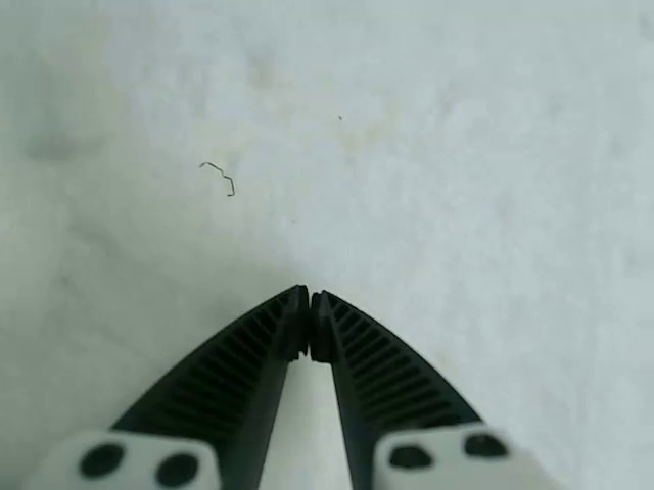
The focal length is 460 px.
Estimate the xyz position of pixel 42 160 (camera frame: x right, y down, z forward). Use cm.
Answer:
(-8.8, -2.5, 13.8)

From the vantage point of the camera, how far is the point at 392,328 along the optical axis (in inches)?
5.37

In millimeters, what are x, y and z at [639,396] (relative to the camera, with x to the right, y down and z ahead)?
(90, 45, 137)

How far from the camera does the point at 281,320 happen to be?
114 millimetres

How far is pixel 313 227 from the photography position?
0.457 feet

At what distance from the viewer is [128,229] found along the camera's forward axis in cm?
13.7

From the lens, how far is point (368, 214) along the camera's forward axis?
140mm

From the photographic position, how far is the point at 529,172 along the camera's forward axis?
0.14m

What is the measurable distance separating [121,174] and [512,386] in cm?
13.2

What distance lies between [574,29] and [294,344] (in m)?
0.13

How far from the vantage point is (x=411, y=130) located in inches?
5.66

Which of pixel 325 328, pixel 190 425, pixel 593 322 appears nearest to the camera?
pixel 190 425

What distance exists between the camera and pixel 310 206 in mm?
140

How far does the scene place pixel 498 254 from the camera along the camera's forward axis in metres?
0.14

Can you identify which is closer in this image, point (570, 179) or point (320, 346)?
point (320, 346)

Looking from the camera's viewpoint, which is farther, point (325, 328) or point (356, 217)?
point (356, 217)

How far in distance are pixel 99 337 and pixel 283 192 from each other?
2.67 inches

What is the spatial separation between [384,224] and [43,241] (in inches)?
3.97

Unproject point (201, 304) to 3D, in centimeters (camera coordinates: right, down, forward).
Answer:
(-4.0, 1.7, 13.6)

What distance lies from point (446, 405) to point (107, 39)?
143 millimetres

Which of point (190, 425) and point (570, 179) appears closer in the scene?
point (190, 425)

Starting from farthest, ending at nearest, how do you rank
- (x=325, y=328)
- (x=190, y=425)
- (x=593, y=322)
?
(x=593, y=322) > (x=325, y=328) > (x=190, y=425)

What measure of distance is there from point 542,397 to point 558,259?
41mm
